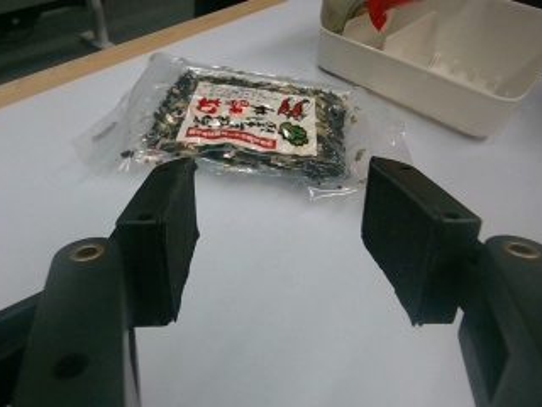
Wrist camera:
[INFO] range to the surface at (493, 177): 0.35m
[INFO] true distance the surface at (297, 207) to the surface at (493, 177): 0.20m
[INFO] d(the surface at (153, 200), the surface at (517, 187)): 0.36m
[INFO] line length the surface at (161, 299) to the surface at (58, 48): 2.06m
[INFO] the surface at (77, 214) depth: 0.26m
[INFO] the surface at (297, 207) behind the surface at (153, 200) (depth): 0.21m
